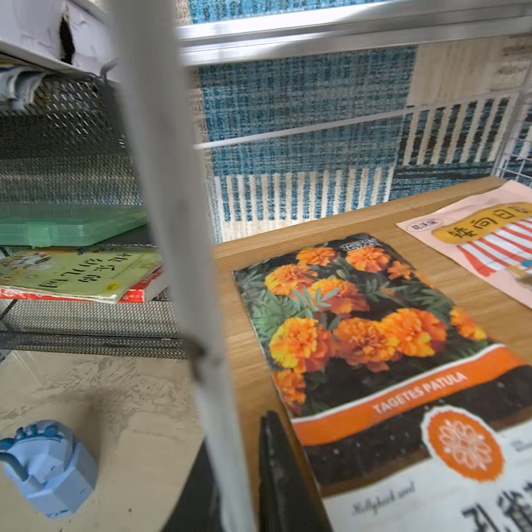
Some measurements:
how much left or right till im lined up with the marigold seed bag located at (364, 331)
Right 5.8 centimeters.
How far must I push the gripper forward so the fingertips line up with the marigold seed bag located at (364, 331)?
5.2 centimeters.
